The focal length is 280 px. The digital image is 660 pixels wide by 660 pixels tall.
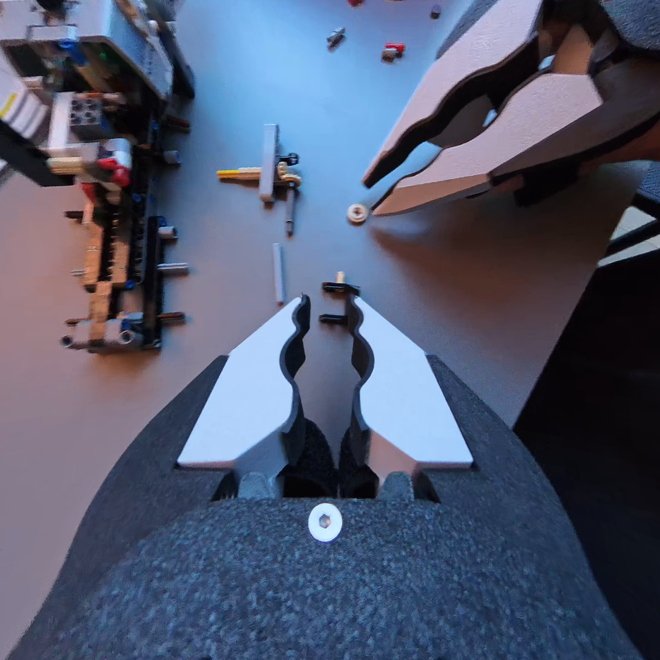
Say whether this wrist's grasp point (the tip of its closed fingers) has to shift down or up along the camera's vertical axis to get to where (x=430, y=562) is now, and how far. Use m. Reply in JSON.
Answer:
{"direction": "down", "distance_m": 0.052}

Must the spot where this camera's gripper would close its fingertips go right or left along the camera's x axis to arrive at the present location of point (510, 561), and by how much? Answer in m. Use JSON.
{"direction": "right", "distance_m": 0.029}

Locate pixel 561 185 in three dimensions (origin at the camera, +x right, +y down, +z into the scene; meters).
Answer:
(0.120, -0.075, 0.144)

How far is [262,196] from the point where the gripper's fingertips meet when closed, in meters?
0.089

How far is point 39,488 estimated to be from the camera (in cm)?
15.5

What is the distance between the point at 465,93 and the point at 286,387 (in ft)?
0.545

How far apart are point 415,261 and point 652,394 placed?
0.455 ft

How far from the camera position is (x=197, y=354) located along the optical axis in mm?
169

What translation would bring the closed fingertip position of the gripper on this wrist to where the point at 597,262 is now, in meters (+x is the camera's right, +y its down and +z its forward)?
(0.173, -0.029, 0.027)

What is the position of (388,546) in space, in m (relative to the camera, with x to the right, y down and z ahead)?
(0.010, 0.037, 0.047)

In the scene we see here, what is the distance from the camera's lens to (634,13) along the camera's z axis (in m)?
0.096

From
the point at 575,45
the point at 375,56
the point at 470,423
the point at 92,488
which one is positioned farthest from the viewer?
the point at 375,56

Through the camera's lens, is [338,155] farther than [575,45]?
Yes

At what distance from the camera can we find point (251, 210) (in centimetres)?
18.6

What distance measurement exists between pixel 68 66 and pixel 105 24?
0.119 ft

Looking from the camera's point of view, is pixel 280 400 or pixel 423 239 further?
pixel 423 239

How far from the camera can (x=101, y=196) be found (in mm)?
165

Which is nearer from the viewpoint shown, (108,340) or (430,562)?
(430,562)

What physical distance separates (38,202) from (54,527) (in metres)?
0.202

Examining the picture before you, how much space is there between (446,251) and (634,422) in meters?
0.132

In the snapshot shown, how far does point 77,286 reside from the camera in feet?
0.578

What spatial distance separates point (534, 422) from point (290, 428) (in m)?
0.162

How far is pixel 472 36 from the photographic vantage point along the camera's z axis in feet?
0.417

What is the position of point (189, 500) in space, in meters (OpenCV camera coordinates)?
(-0.029, 0.035, 0.056)

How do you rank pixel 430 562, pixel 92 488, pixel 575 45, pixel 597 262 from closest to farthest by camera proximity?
1. pixel 430 562
2. pixel 575 45
3. pixel 92 488
4. pixel 597 262

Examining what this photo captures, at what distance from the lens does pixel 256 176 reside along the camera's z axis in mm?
184

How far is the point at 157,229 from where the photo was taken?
175 mm
